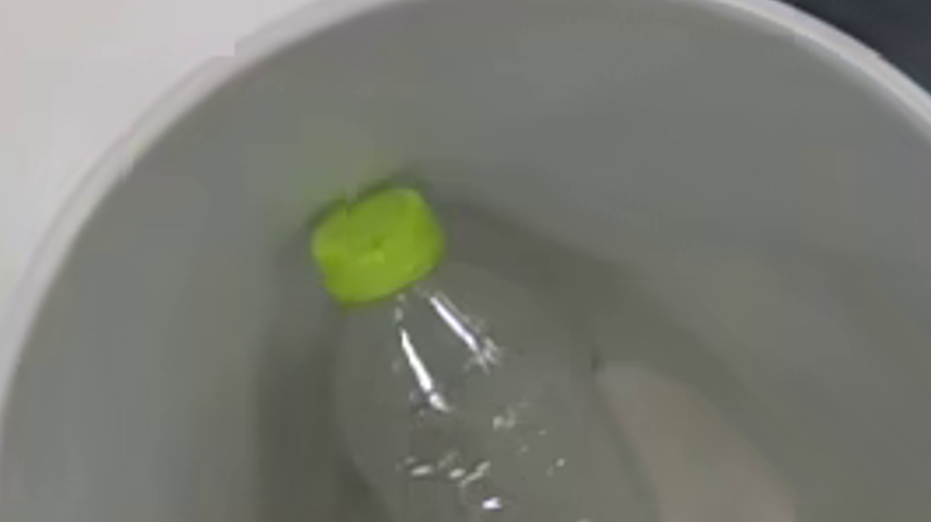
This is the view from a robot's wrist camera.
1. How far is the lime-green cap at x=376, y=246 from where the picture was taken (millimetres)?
The lime-green cap at x=376, y=246 sits about 332 millimetres away.
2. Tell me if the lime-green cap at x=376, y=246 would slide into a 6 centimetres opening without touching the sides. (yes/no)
Yes.
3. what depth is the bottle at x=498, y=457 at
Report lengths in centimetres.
Maybe 34.3 centimetres.
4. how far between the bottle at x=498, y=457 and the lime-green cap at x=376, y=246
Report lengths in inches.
That's roughly 2.4 inches.
